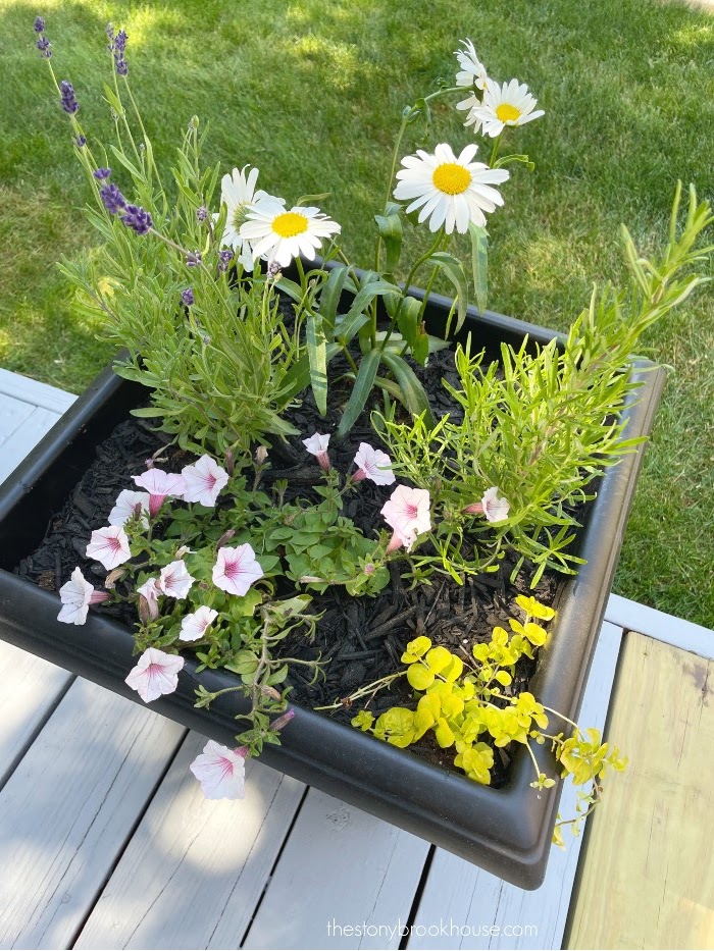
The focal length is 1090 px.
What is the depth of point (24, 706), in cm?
97.3
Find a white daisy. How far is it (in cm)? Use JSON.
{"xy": [449, 188], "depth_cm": 78.0}
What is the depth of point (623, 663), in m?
1.013
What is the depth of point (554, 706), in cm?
77.8
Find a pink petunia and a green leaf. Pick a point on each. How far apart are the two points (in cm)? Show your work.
Pink petunia: pixel (407, 516), depth ≈ 81.3 cm
Green leaf: pixel (317, 361), depth ≈ 83.1 cm
Difference across the image ≈ 13.6 cm
Depth difference = 83.1 - 81.3 = 1.8 cm
Total distance = √(difference across the image² + depth difference²) = √(13.6² + 1.8²) = 13.7 cm
